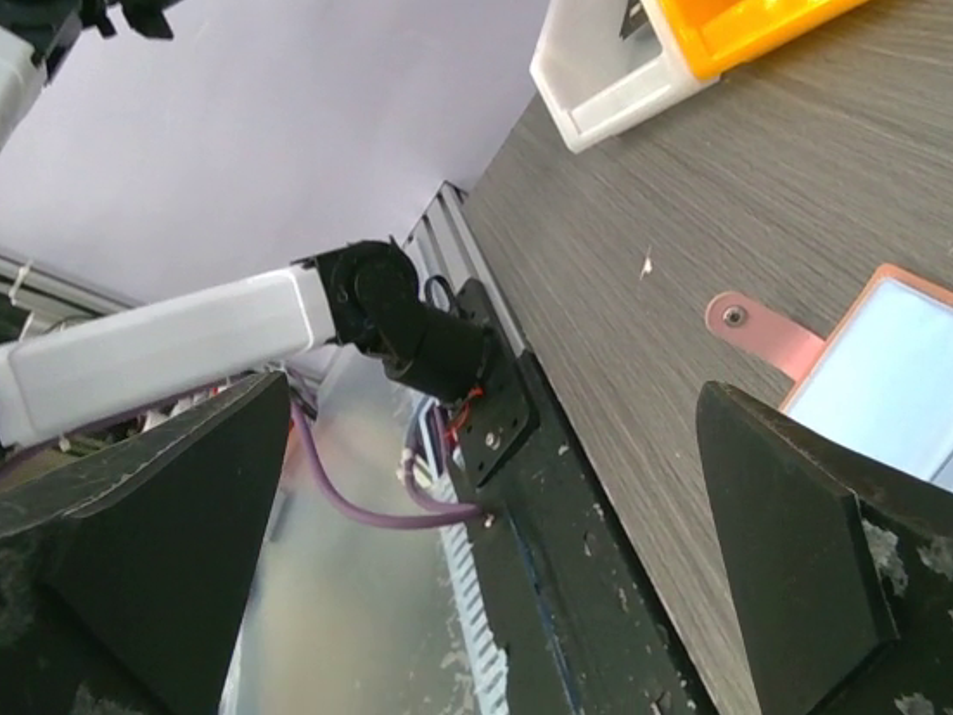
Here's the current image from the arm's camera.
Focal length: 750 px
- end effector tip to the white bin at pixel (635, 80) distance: 374 millimeters.
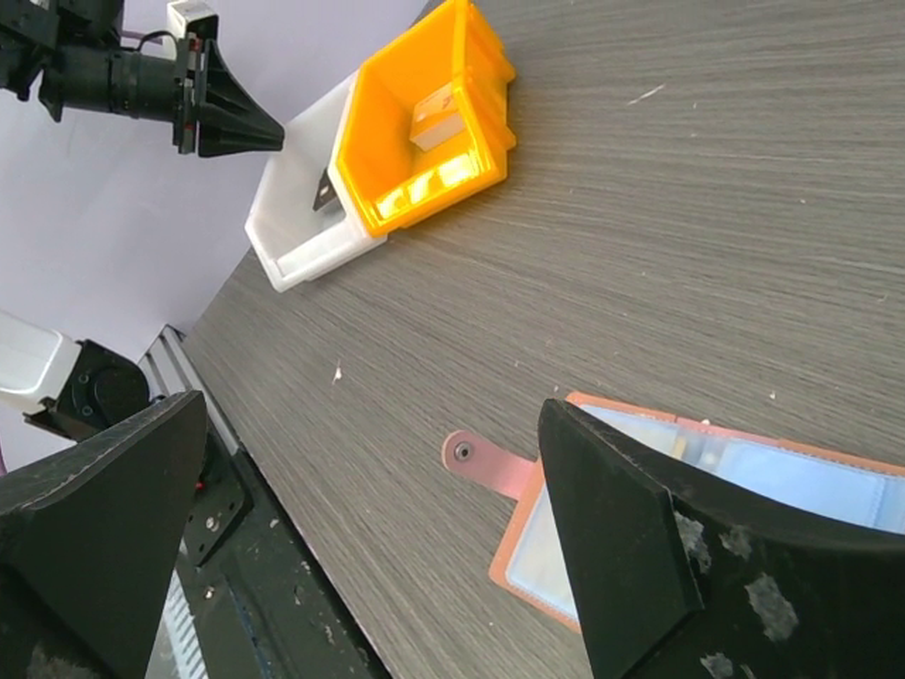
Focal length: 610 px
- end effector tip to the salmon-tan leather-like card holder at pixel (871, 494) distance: 185 millimeters.
